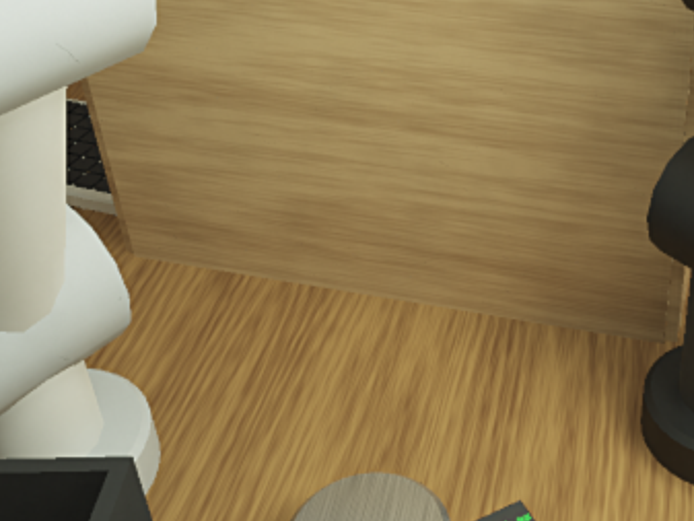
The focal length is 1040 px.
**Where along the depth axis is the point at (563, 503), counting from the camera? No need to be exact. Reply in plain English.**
Roughly 23 in from the viewpoint.

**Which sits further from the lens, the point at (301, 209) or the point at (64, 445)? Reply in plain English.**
The point at (301, 209) is further away.

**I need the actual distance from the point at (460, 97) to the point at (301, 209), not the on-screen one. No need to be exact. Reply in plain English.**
About 6 in.

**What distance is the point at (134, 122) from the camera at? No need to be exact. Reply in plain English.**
It's 29 in away.

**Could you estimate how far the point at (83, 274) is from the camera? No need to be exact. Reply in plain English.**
22 in from the camera.

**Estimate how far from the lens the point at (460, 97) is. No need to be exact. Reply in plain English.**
24 in from the camera.

